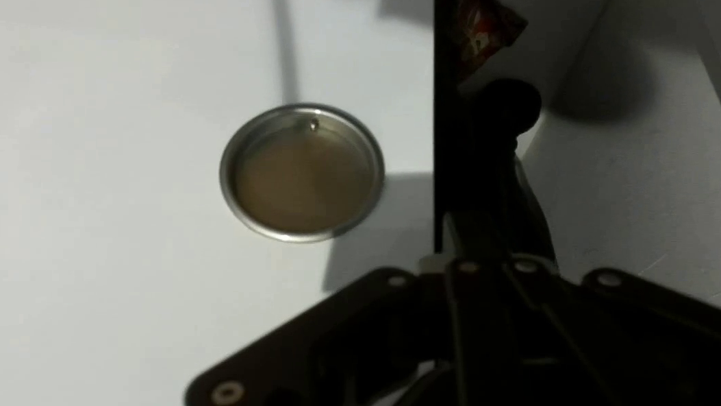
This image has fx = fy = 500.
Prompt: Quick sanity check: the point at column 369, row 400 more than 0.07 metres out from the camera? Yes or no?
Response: yes

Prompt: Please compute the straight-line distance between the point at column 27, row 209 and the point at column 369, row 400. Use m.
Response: 0.153 metres

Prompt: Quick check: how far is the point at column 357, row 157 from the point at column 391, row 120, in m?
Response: 0.025 metres

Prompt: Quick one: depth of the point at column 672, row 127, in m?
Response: 0.502 metres

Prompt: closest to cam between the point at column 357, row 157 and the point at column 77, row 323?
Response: the point at column 77, row 323

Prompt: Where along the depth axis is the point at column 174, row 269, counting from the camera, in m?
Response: 0.181 metres

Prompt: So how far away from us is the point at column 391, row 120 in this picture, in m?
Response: 0.211 metres

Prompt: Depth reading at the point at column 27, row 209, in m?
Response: 0.190 metres

